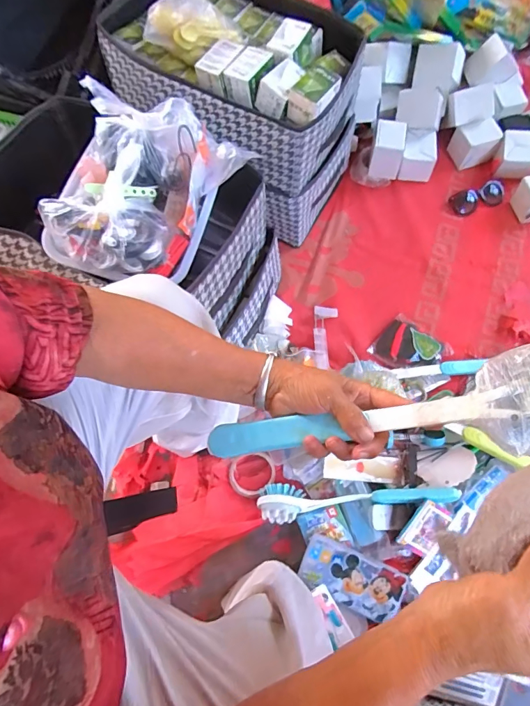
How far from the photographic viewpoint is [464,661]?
0.208 metres

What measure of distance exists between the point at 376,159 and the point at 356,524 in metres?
0.831

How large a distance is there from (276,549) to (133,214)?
0.621m

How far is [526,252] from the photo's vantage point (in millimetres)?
901

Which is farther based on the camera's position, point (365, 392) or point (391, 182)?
point (391, 182)

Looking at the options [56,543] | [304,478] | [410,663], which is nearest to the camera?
[410,663]

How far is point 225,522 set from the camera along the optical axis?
71.1 cm

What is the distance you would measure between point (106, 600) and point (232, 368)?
201 millimetres

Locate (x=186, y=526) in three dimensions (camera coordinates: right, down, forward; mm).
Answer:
(-133, 307, 703)

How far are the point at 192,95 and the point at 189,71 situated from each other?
113mm

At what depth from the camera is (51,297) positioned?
31.2 cm

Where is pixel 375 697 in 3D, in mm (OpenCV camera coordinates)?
(66, 205, 223)

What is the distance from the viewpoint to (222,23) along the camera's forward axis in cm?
69.9

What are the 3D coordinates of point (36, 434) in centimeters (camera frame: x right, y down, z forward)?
(-14.7, 5.4, 27.3)

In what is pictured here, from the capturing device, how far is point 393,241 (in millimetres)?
955

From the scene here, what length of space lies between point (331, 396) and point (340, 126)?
66.7 centimetres

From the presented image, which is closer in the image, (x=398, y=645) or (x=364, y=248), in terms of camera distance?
(x=398, y=645)

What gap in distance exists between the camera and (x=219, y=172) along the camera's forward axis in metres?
0.640

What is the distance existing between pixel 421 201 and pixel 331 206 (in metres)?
0.234

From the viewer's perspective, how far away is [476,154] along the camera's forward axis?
0.981 m

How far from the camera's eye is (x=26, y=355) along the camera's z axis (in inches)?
11.12

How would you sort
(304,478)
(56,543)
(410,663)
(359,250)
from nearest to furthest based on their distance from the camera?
(410,663)
(56,543)
(304,478)
(359,250)

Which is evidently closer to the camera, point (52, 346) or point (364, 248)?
point (52, 346)
